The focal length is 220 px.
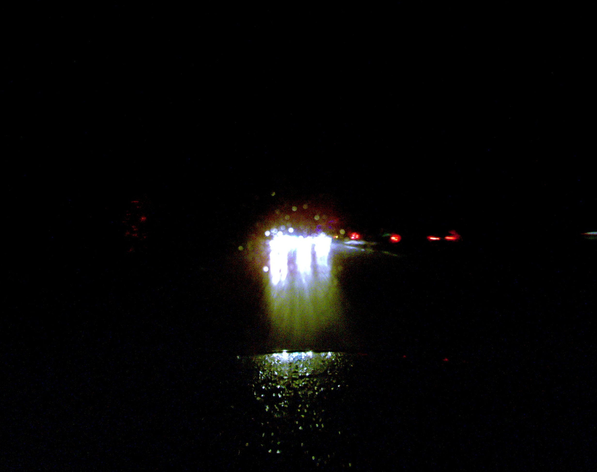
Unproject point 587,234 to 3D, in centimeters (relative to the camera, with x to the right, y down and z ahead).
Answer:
(1853, -8, 1370)

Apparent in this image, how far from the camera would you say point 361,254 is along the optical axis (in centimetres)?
1855

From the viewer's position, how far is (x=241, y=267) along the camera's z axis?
44.0 ft

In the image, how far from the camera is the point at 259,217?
144ft

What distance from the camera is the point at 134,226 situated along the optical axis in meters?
16.2

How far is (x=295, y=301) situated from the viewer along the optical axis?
1.06m

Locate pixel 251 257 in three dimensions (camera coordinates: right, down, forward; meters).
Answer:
(-4.31, 1.96, 20.52)

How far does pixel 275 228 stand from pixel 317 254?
4539cm

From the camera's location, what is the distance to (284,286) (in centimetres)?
765

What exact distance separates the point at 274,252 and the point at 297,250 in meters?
3.35

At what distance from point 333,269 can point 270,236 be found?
195 feet

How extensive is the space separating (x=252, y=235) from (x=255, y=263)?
3171 centimetres

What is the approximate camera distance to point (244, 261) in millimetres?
17056

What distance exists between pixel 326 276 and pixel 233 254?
56.4 ft

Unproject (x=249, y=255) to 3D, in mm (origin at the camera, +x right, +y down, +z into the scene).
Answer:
(-4983, 1987, 22854)

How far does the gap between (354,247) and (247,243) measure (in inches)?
741

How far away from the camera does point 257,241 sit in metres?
51.1

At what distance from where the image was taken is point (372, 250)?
2194cm
